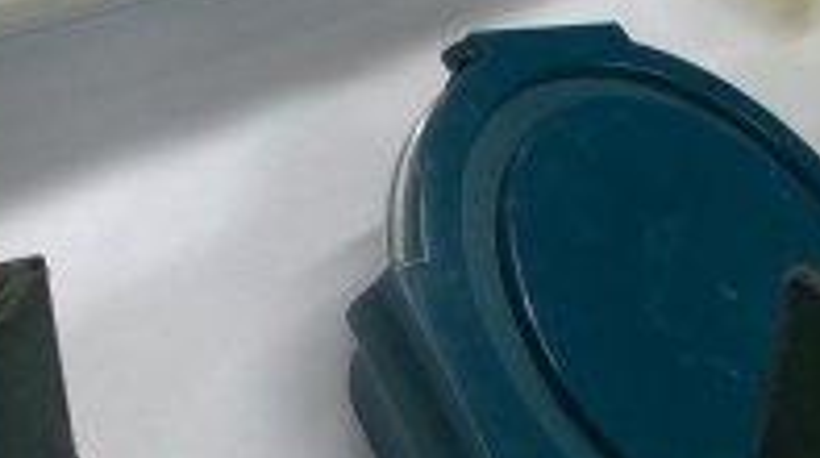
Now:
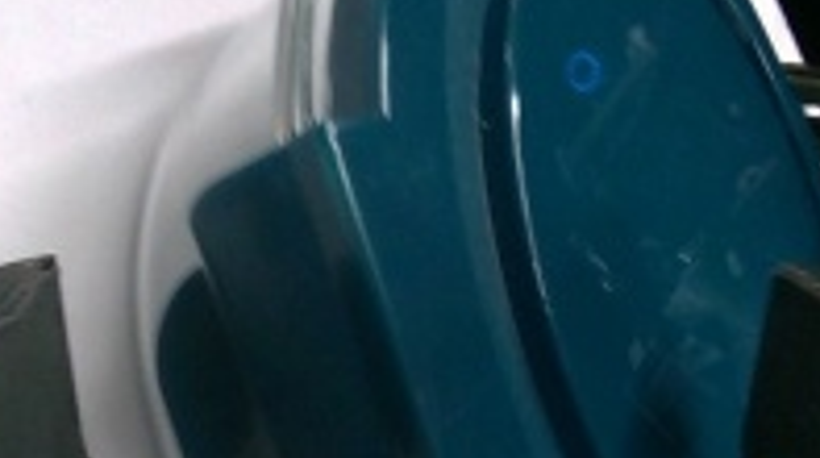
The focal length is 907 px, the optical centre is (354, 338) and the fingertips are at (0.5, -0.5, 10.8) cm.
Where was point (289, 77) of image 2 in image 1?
[393, 245]
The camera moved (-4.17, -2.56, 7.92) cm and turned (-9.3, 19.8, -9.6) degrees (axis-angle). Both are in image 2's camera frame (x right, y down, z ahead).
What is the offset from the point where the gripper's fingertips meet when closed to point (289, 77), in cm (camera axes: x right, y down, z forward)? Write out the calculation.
Match in image 1: (393, 245)
Lens distortion: small
With the camera's turn undone = (393, 245) rotated by (9.3, -19.8, 9.6) degrees = (98, 65)
Disparity in x = 98 - 289 = -191 px
Pixels from centre = 98 - 354 = -256 px
Depth = (focal length × move right - pixels from centre × move ahead) / disparity = (907 × (-4.17) - (-256) × 7.92) / (-191) = (-3782.19 - (-2027.52)) / (-191) = -1754.67 / (-191) = 9.2 cm
Right of the camera = (x - centre x) × depth / focal length = (289 - 354) × 9.2 / 907 = -0.7 cm
Down from the camera = (y - centre y) × depth / focal length = (77 - 338) × 9.2 / 907 = -2.6 cm
Offset = (right, down, depth) - fingertips = (-0.7, -2.6, 9.2) - (0.5, -0.5, 10.8) = (-1.2, -2.1, -1.6) cm
If I closed now, would that point be between the fingertips? no
